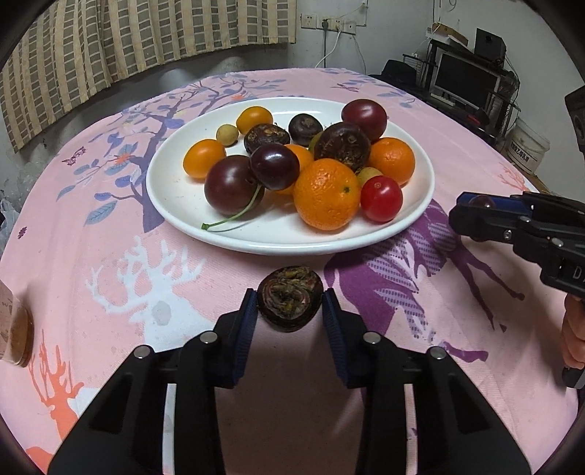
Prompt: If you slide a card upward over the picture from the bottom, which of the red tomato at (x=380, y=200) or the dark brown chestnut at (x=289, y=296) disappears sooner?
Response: the dark brown chestnut

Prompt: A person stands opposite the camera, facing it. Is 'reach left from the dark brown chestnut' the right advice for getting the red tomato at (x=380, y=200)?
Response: yes

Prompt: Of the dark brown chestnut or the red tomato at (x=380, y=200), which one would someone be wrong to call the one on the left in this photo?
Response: the red tomato

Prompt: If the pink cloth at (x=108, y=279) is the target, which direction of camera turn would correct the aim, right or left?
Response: left

